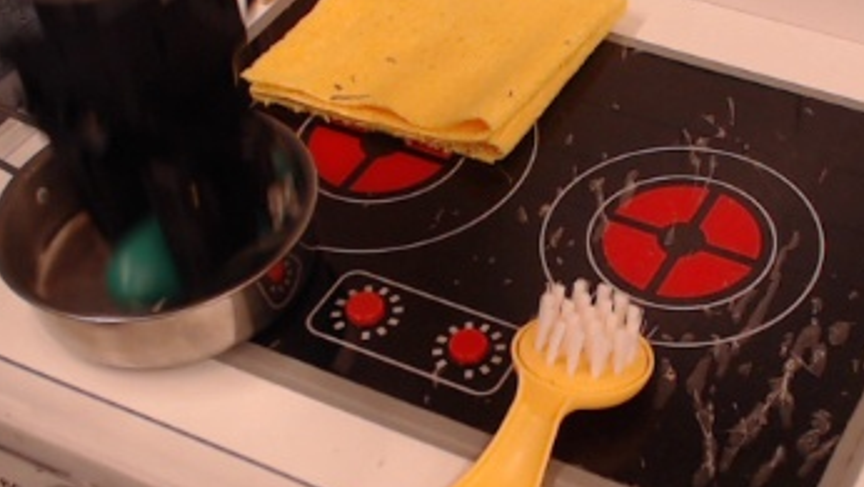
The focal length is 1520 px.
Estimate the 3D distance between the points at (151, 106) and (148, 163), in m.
0.029
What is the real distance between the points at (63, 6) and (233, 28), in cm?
5.2
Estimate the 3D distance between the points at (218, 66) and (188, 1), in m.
0.021
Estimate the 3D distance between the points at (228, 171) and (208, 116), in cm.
1.8
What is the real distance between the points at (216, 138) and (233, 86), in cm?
2.1
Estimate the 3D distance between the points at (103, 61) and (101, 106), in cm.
1.8
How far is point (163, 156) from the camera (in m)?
0.438
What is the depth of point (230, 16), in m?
0.438
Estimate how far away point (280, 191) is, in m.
0.427
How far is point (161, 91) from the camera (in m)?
0.424
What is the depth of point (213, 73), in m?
0.431
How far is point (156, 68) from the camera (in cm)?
41.9
